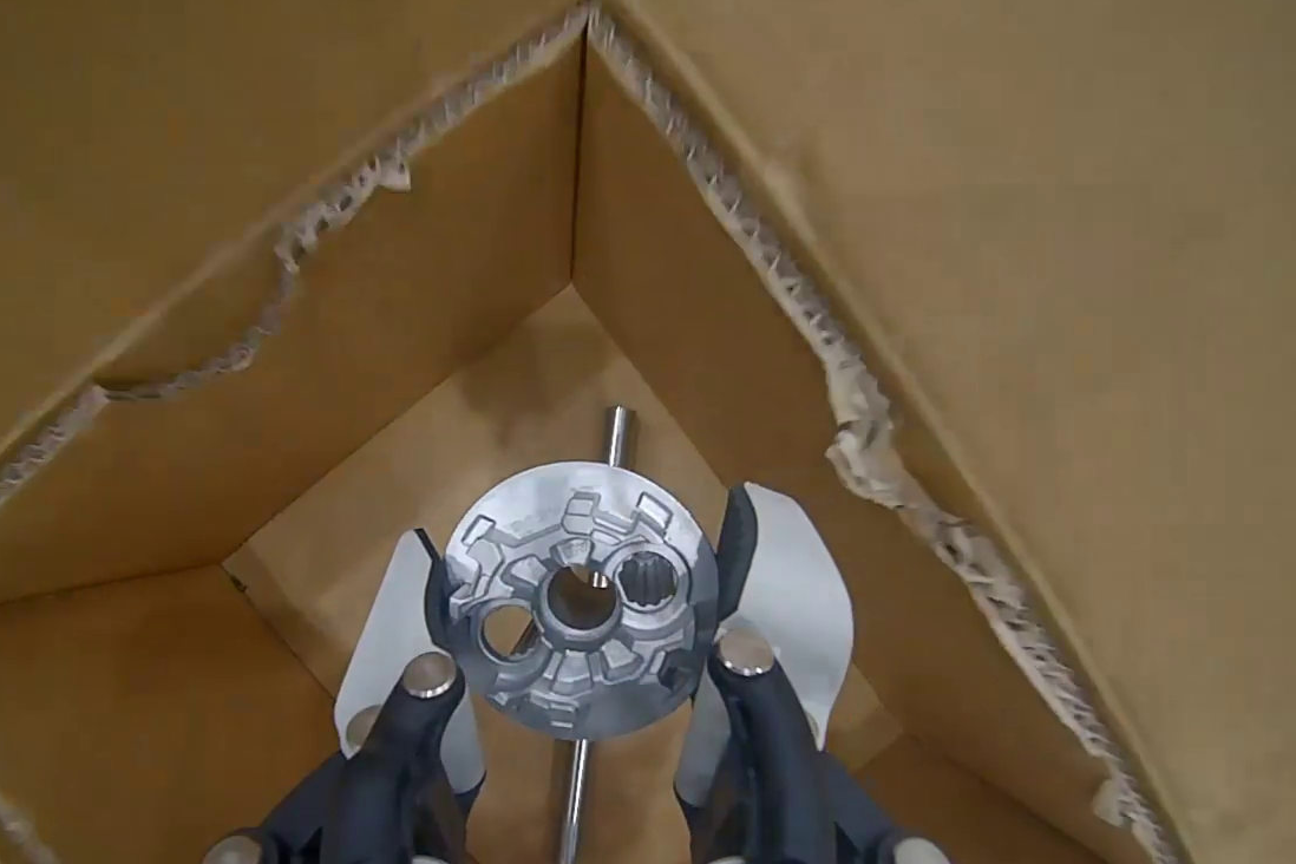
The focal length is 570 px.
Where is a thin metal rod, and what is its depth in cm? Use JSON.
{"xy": [573, 816], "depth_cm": 27.6}
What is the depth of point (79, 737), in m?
0.154
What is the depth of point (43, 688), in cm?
15.4
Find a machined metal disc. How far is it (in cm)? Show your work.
Position in the image: (623, 661)
Edge pixels: (511, 717), (651, 480)
Size in pixels = √((651 − 511)² + (717 − 480)²) = 275 px
Real size ≈ 6.1 cm
Distance from the camera = focal length × real size ÷ size in pixels = 570 × 6.1 ÷ 275 = 12.6 cm
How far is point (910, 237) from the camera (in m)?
0.117
